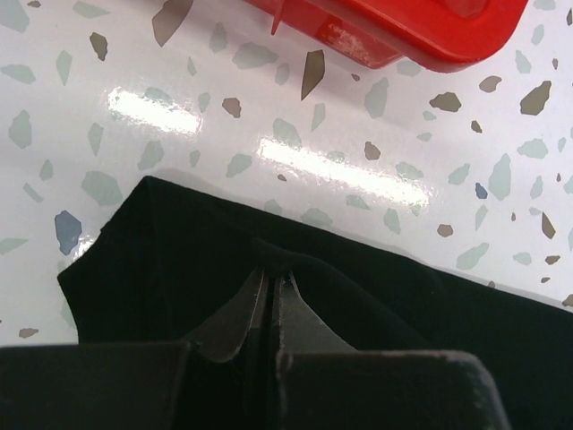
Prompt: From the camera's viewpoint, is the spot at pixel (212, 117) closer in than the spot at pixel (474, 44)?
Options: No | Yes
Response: No

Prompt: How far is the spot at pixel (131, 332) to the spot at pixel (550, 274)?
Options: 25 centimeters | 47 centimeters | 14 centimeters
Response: 25 centimeters

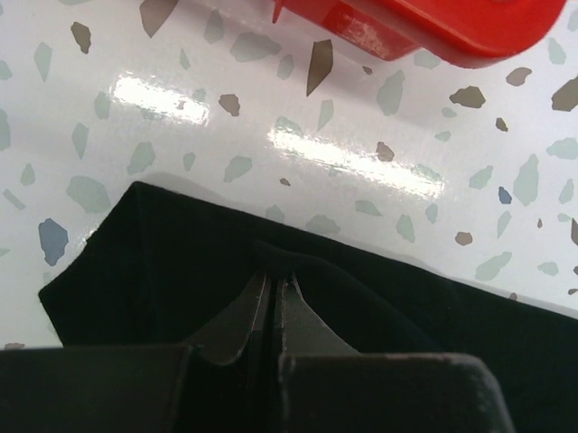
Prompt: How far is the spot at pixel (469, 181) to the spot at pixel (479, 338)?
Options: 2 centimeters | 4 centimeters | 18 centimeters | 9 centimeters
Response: 9 centimeters

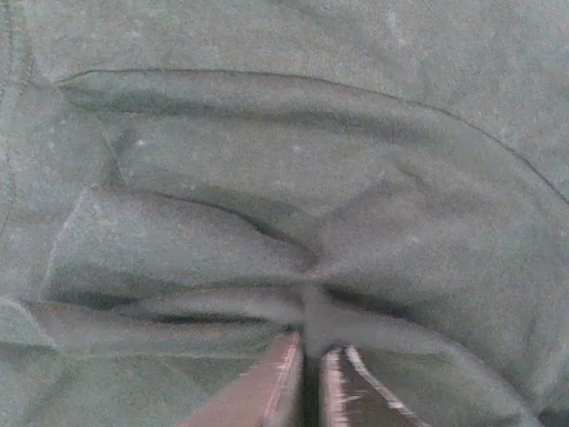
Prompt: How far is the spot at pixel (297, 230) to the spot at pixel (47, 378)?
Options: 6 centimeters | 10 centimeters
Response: 10 centimeters

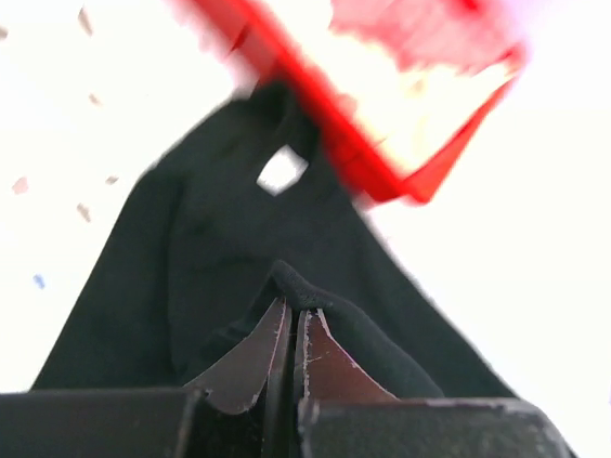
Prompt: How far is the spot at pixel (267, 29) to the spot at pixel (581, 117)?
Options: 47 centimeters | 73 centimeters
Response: 47 centimeters

